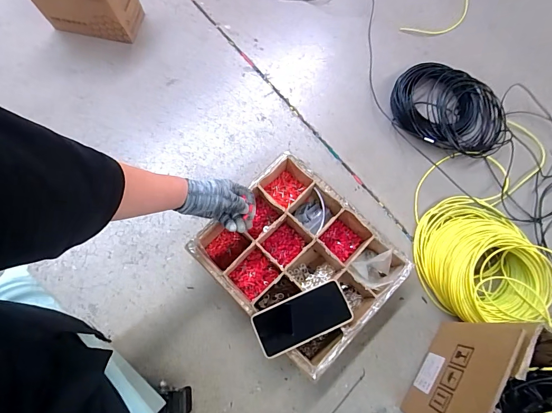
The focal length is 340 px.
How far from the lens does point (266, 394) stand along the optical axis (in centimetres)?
64.6

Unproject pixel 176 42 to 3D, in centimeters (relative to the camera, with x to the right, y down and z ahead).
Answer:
(-25.2, -41.6, 85.0)

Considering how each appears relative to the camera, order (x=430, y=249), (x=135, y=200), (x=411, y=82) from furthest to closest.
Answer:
(x=411, y=82), (x=430, y=249), (x=135, y=200)

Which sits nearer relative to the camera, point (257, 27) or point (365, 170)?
point (365, 170)

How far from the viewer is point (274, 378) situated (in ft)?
2.145

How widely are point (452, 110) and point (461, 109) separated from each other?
19 millimetres

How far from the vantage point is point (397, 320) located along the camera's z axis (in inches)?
26.91

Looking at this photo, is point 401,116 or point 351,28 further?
point 351,28

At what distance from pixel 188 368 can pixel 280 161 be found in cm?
44.3

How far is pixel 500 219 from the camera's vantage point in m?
0.728

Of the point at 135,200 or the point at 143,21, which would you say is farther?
the point at 143,21

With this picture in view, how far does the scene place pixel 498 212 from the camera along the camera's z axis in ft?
2.422

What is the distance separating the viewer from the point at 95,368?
318mm

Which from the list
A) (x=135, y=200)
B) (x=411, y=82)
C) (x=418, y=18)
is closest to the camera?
(x=135, y=200)

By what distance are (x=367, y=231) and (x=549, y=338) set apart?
0.308m

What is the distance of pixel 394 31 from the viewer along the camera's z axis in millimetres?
874

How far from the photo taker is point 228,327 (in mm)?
680

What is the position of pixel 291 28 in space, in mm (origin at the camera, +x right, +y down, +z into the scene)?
(38, -453, 851)

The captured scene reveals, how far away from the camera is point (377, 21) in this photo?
87.4cm

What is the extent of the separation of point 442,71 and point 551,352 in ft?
1.961

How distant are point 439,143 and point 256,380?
2.105 feet

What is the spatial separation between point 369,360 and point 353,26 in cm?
79.0

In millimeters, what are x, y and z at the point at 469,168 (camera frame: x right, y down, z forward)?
(445, -88, 771)
